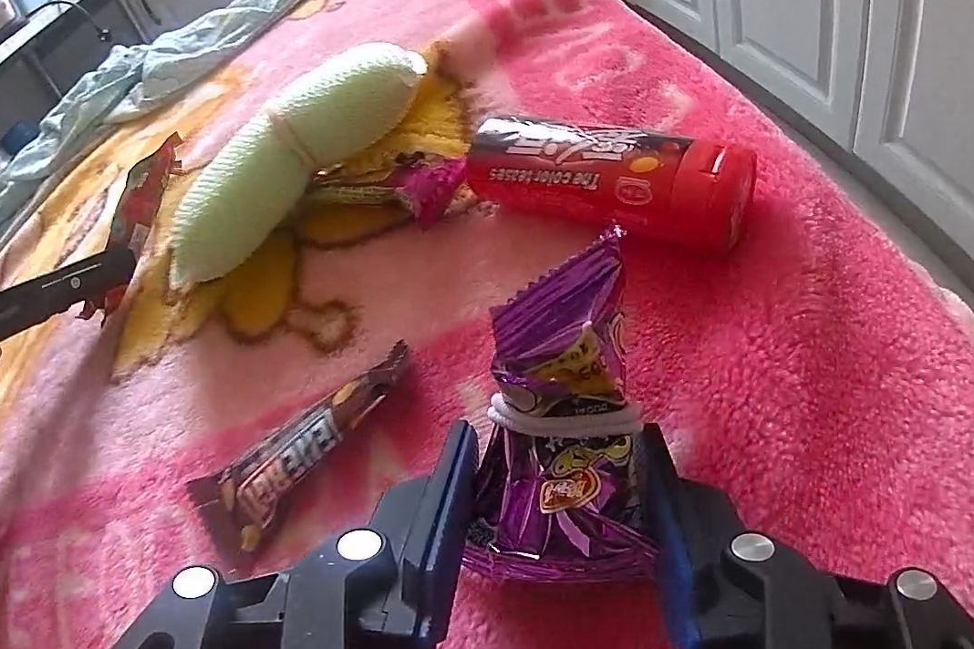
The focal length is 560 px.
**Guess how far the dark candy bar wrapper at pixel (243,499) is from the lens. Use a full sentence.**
The distance between the lens and the dark candy bar wrapper at pixel (243,499) is 0.133 metres.

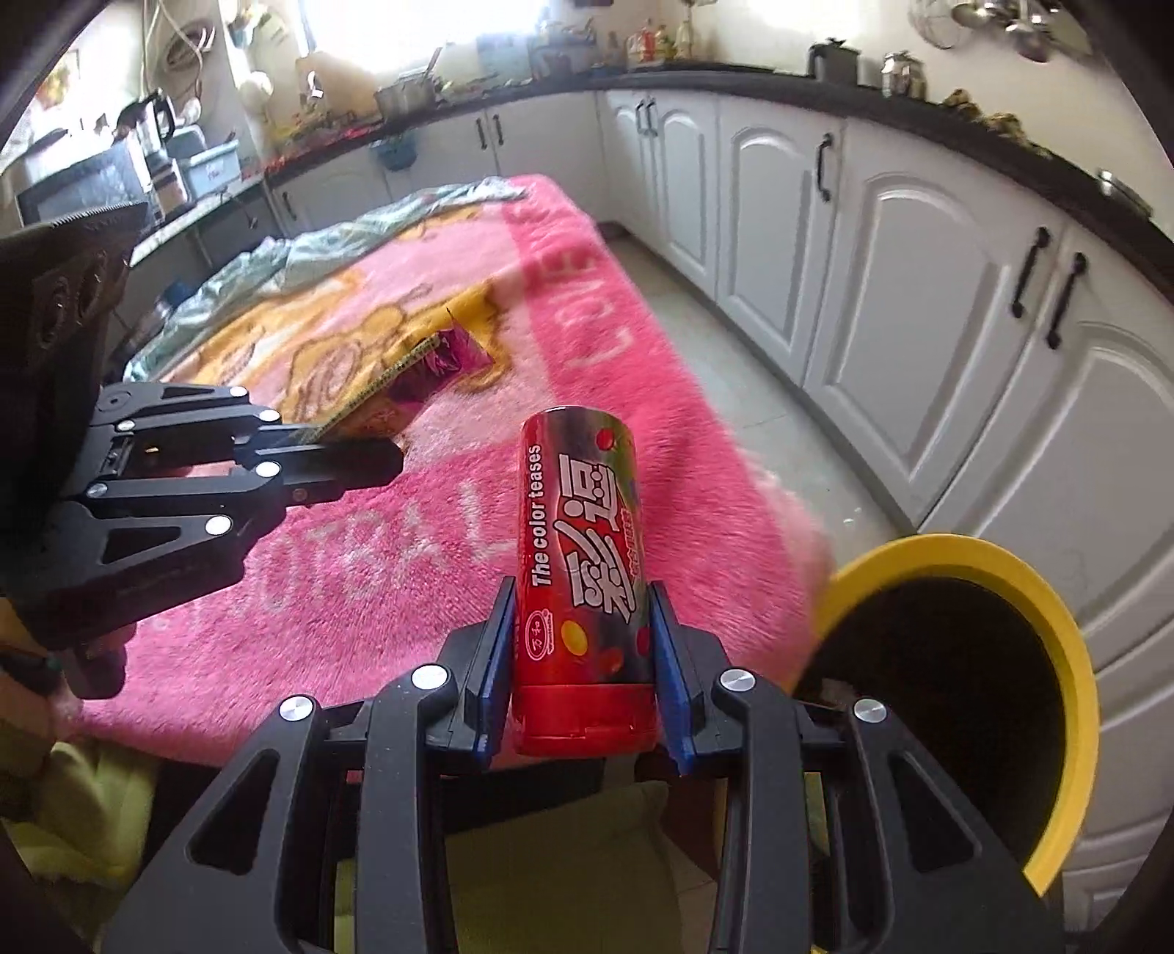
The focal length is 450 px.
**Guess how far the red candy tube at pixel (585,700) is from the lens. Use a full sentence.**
The distance between the lens and the red candy tube at pixel (585,700) is 0.086 metres.

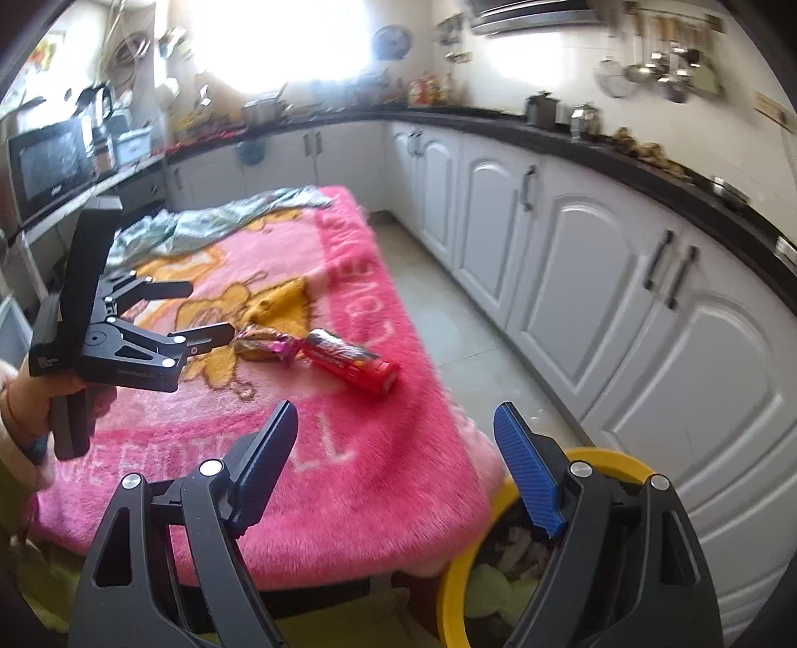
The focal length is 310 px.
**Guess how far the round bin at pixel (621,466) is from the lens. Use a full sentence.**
The distance between the lens and the round bin at pixel (621,466) is 0.227 metres.

